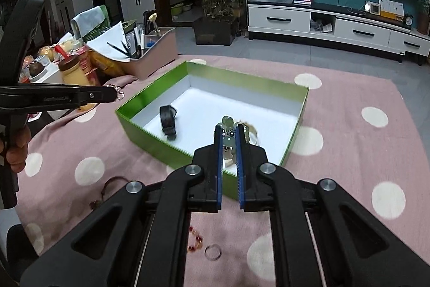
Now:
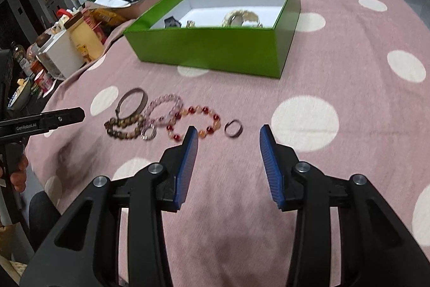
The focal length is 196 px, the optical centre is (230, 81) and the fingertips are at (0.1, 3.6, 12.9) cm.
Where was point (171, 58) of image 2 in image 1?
[160, 155]
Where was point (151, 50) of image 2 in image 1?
[141, 139]
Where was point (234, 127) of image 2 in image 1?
[214, 251]
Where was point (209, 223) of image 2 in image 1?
out of view
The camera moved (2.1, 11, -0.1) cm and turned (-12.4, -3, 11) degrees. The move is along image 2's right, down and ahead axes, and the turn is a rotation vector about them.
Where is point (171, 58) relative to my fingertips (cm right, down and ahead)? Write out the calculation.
In image 1: (160, 155)
Lens distortion: too large to triangulate
Depth by eye ≈ 30.3 cm
Right of the camera ≈ -9.4 cm
Down from the camera ≈ -3.6 cm
Offset = (right, down, depth) - fingertips = (-9.4, -3.6, 30.3) - (0.1, 3.6, 12.9) = (-9.5, -7.2, 17.4) cm
Would closing now pinch that exact spot? no
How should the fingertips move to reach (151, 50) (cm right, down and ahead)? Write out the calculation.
In image 1: (141, 139)
Lens distortion: too large to triangulate
Depth by eye ≈ 31.1 cm
Right of the camera ≈ -13.4 cm
Down from the camera ≈ -5.1 cm
Offset = (right, down, depth) - fingertips = (-13.4, -5.1, 31.1) - (0.1, 3.6, 12.9) = (-13.5, -8.7, 18.2) cm
Would closing now pinch that exact spot? no
